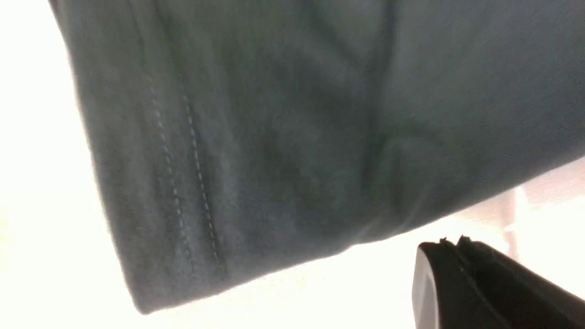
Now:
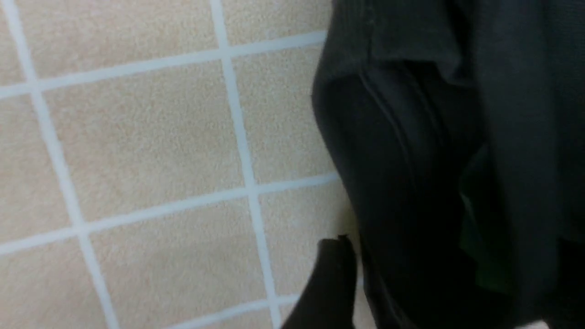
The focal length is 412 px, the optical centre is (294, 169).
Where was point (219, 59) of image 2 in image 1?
out of view
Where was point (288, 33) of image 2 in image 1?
out of view
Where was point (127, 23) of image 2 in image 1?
out of view
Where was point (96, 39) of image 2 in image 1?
out of view
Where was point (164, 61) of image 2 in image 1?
out of view
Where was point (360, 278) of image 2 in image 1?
on the gripper
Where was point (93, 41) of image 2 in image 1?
out of view
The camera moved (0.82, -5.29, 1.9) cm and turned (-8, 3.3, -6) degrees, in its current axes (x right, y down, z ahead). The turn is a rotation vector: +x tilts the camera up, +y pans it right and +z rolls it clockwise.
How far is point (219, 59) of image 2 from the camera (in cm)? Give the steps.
Same point in image 1: out of view, so can't triangulate
Depth by eye ≈ 10.6 cm
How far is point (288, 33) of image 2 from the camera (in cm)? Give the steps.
Same point in image 1: out of view, so can't triangulate
Depth by eye ≈ 10.8 cm
